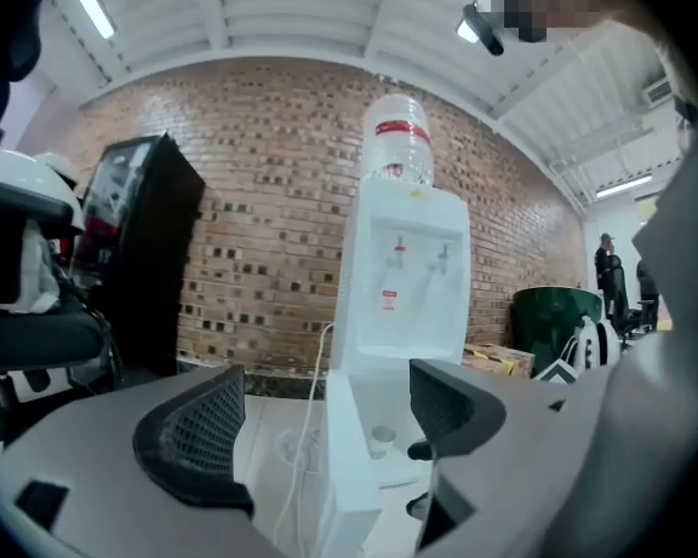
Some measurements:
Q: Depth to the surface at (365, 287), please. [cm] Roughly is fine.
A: 38 cm
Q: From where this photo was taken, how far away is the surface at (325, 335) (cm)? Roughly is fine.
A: 88 cm
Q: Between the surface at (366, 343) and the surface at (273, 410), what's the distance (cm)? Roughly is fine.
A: 65 cm
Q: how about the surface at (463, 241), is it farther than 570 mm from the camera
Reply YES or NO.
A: NO
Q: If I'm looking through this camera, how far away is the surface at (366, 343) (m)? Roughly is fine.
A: 0.39 m
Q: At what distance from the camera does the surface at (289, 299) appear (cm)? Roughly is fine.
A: 84 cm
